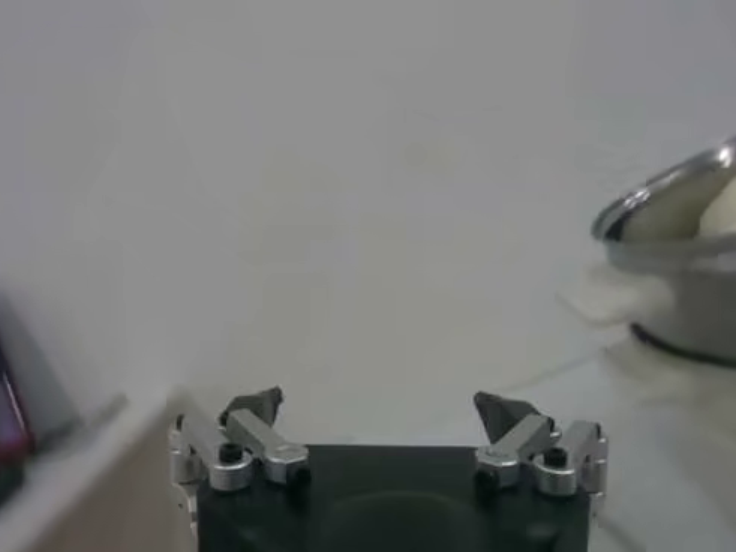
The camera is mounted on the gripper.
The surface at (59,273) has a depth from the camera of 0.659 m.
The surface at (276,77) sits 0.597 m from the camera.
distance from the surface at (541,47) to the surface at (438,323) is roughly 0.350 m
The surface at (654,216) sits 0.391 m from the camera.
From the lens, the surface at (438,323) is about 0.636 m away.
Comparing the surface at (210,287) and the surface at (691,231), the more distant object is the surface at (210,287).
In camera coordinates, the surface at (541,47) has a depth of 0.573 m.
